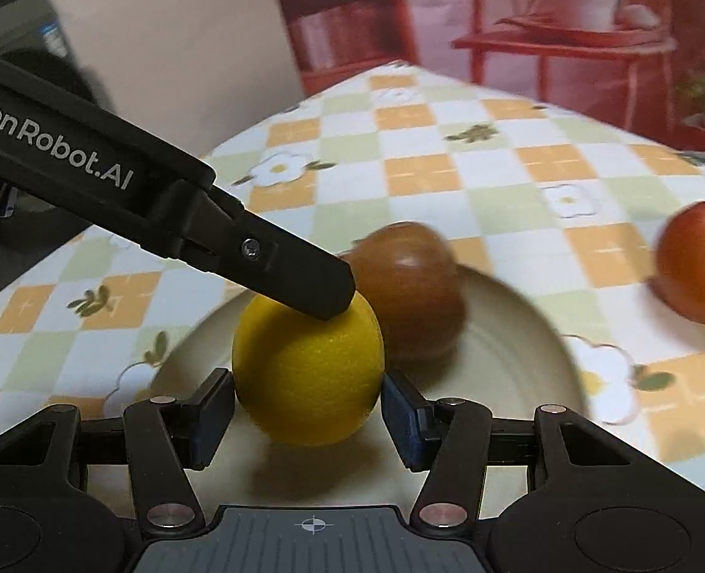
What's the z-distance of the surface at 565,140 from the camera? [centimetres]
35.6

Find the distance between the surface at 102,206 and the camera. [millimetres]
72

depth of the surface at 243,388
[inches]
5.2

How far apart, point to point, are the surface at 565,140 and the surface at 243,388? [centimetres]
34.8

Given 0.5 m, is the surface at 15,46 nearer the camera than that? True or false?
False

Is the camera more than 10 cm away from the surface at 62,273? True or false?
True

